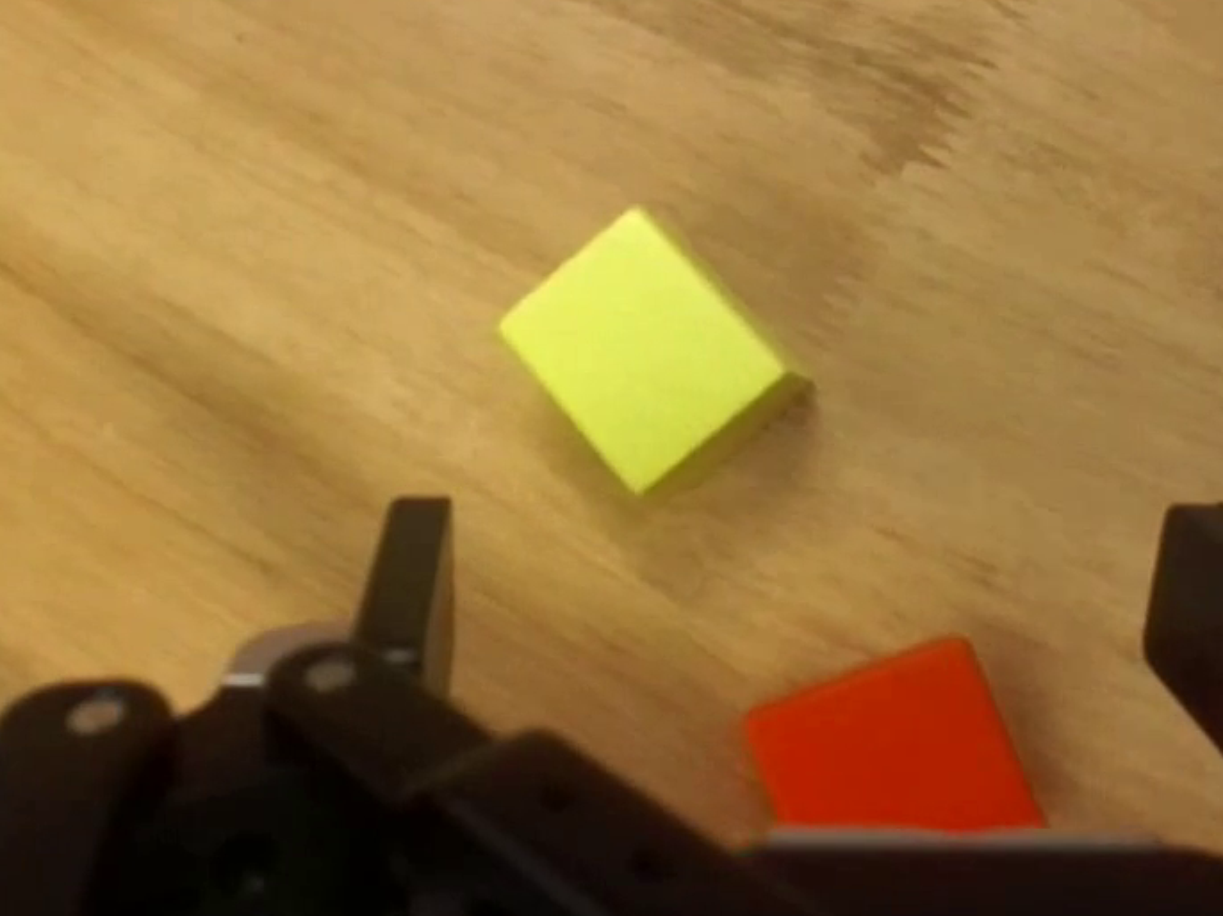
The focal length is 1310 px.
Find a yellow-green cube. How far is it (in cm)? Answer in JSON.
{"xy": [646, 353], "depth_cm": 18.9}
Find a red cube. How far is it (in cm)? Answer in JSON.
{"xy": [899, 744], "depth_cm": 17.3}
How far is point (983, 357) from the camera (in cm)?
20.8
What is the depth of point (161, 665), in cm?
22.3
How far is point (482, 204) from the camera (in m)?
0.228
